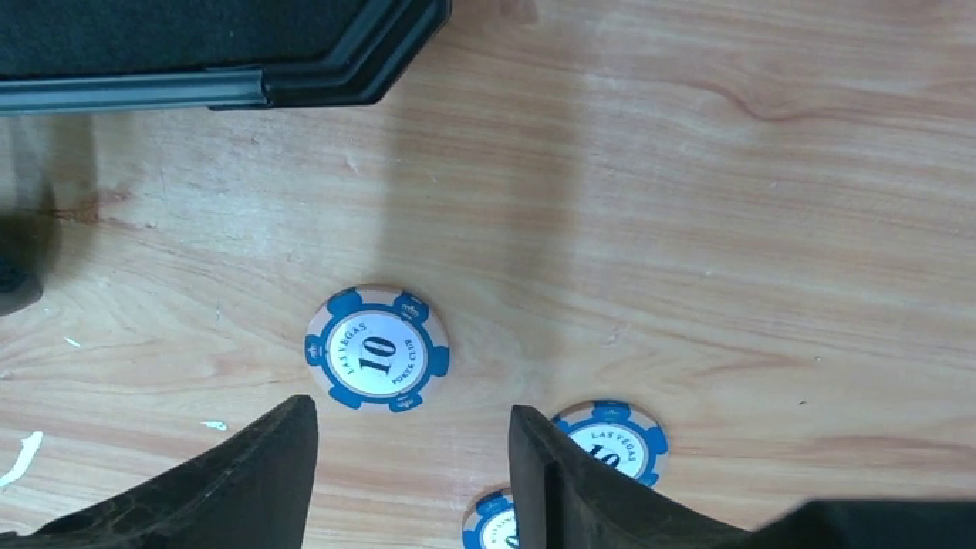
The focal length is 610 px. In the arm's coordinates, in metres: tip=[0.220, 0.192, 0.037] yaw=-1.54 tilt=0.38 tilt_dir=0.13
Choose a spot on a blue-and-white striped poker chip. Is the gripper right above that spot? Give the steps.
Blue-and-white striped poker chip: pixel (610, 427)
Spot straight below the gripper: (416, 363)
Error right in the picture ≈ 0.055 m
Error up in the picture ≈ -0.021 m
Picture right, in the arm's axes = (cos(yaw), sin(yaw)) = (cos(-1.54), sin(-1.54)) = (0.031, -1.000)
Picture up, in the arm's axes = (-sin(yaw), cos(yaw)) = (1.000, 0.031)
Move = error right × picture right + error up × picture up = 0.055 × (0.031, -1.000) + (-0.021) × (1.000, 0.031) = (-0.019, -0.056) m
New position = tip + move = (0.220, 0.192) + (-0.019, -0.056) = (0.201, 0.136) m
Length of the move = √((-0.019)² + (-0.056)²) = 0.059 m
Lined up (within 0.02 m)? 0.059 ≥ 0.02, so no
